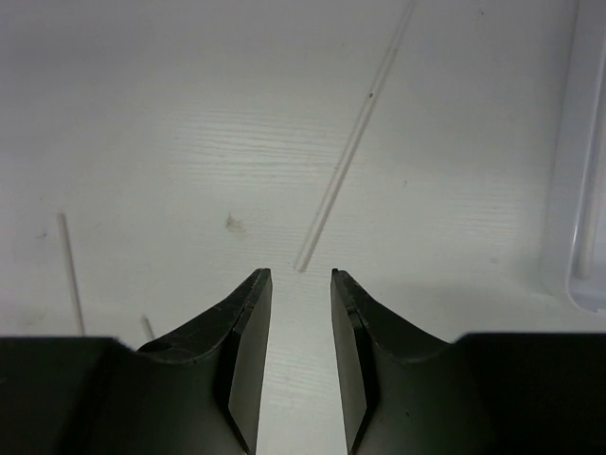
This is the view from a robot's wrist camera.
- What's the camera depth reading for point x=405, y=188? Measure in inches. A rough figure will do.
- 11 inches
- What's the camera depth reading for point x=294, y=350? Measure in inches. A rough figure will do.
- 12 inches
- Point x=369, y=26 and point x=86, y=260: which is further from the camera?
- point x=86, y=260
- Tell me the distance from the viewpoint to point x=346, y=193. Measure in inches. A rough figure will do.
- 11 inches
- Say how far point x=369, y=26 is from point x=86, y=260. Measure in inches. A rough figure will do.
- 12 inches
